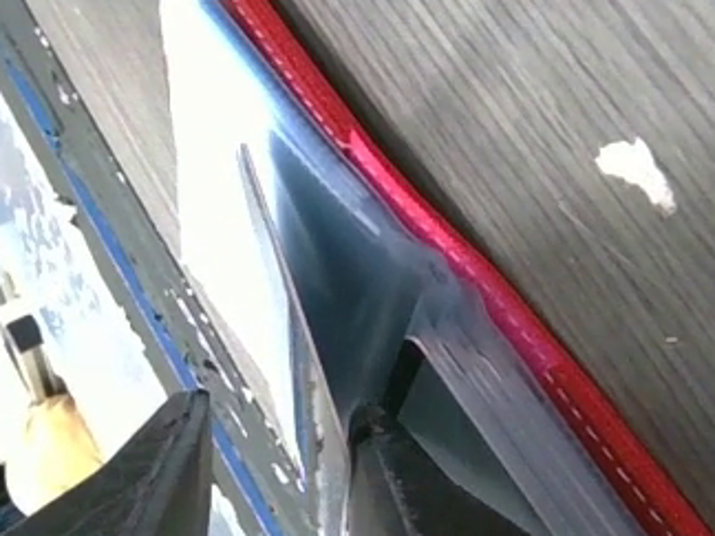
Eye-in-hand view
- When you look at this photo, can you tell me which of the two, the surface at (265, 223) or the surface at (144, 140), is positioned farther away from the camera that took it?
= surface at (144, 140)
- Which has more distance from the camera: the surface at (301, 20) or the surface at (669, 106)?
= surface at (301, 20)
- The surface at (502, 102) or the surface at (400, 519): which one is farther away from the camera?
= surface at (502, 102)
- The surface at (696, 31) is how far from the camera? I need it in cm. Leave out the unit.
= 9
